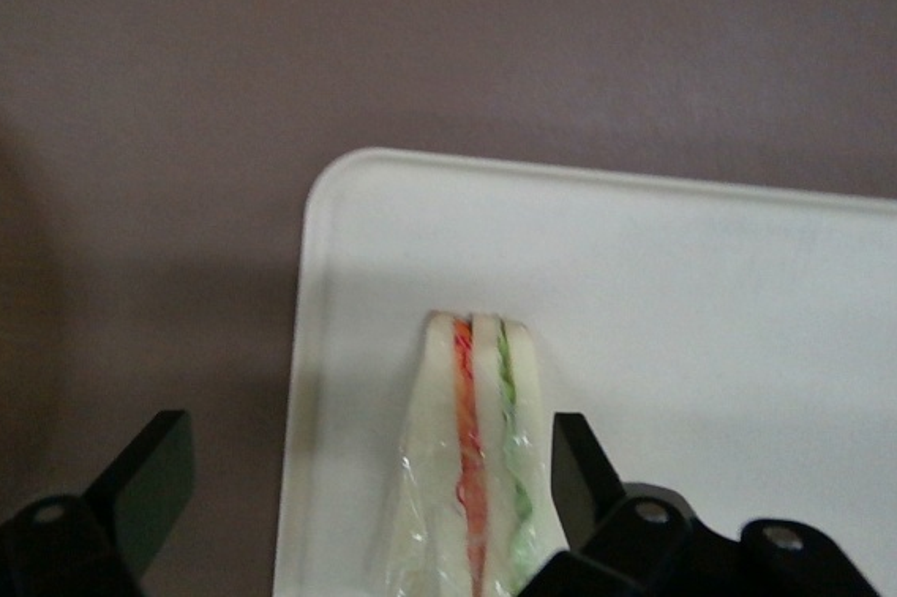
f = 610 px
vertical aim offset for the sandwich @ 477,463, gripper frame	down: 7.0 centimeters
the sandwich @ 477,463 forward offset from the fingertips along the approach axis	9.7 centimeters
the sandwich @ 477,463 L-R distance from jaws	right: 3.7 centimeters
